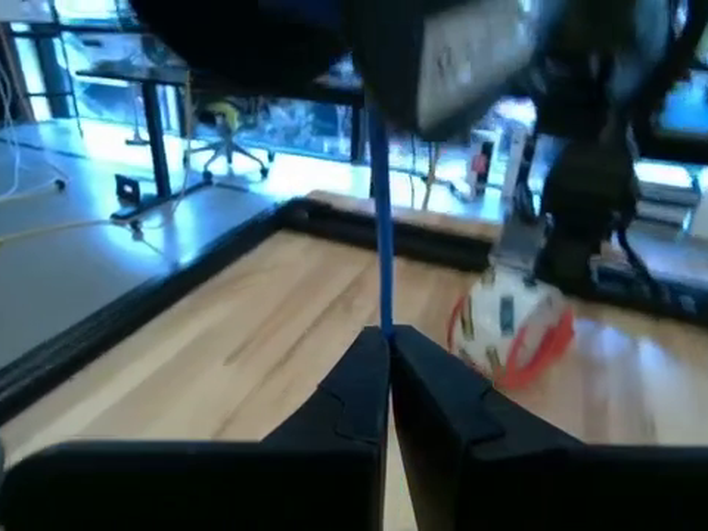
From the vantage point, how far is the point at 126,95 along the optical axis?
3666 mm

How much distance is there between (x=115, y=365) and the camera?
39.8 cm

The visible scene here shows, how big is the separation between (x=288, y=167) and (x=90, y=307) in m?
2.04

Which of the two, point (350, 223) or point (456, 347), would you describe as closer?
point (456, 347)

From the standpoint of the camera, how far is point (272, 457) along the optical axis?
3.5 centimetres

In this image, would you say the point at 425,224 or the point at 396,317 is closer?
the point at 396,317

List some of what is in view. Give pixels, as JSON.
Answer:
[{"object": "blue strand", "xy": [384, 224]}]

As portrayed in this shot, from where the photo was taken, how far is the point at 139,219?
268.7 centimetres

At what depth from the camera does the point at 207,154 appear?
11.105 feet

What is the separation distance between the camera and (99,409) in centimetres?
35.4

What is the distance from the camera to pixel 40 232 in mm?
2485

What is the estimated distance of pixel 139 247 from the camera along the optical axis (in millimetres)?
2397

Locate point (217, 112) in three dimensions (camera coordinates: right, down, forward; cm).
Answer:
(-90.0, -100.3, 309.9)

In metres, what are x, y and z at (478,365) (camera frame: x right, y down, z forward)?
(0.097, 0.078, 0.377)

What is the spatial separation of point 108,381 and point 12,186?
3374mm

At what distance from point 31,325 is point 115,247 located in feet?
2.25

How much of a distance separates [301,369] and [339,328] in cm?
7.1

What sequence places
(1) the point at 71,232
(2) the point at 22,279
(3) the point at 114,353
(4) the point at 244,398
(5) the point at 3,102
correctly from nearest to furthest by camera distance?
(4) the point at 244,398, (3) the point at 114,353, (2) the point at 22,279, (1) the point at 71,232, (5) the point at 3,102
